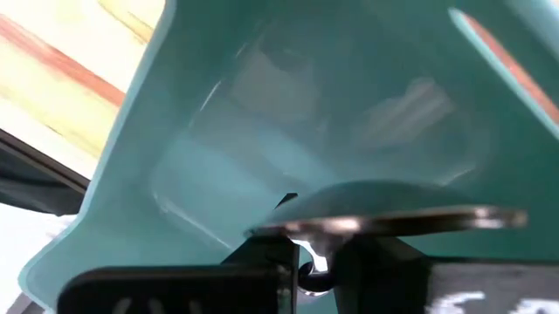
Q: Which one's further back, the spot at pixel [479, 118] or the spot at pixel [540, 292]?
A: The spot at pixel [479, 118].
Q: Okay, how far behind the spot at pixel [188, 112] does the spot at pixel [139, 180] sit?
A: 1.3in.
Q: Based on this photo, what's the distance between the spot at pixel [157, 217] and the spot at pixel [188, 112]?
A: 3.4in.
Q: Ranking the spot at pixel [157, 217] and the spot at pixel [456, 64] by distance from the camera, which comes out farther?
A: The spot at pixel [157, 217].
